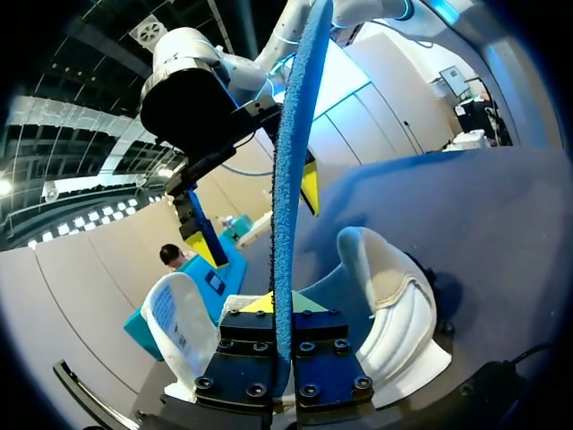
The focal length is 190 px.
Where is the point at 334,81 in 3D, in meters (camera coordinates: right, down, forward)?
(0.451, -1.251, 1.349)

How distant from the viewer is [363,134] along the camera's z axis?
1880 millimetres

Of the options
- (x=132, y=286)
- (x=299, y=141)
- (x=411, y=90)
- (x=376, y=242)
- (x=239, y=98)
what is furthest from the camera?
(x=411, y=90)

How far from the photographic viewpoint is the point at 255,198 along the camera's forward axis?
2.243 m

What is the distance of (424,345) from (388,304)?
0.149ft

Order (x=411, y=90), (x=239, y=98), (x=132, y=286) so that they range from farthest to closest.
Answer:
1. (x=411, y=90)
2. (x=132, y=286)
3. (x=239, y=98)

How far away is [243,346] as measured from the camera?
0.210ft

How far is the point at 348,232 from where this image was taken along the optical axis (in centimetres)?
9.7

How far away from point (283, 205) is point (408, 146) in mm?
2525

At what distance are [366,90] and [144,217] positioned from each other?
3261 millimetres

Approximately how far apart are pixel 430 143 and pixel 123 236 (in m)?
4.001

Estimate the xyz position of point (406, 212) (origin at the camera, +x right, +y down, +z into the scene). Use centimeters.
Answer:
(20.7, -1.2, 27.4)

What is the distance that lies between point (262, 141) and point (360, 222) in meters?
1.912

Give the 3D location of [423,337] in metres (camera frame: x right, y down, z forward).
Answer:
(0.072, 0.061, 0.063)

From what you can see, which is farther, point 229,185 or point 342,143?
point 229,185

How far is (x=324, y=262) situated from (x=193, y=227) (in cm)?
24.9

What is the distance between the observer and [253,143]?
2035 millimetres

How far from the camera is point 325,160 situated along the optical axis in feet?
6.574

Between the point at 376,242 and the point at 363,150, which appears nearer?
the point at 376,242

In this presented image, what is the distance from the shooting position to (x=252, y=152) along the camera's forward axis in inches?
81.41

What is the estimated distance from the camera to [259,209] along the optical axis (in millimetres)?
2277

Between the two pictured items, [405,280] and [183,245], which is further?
[183,245]

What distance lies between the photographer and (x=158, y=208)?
2.309 metres
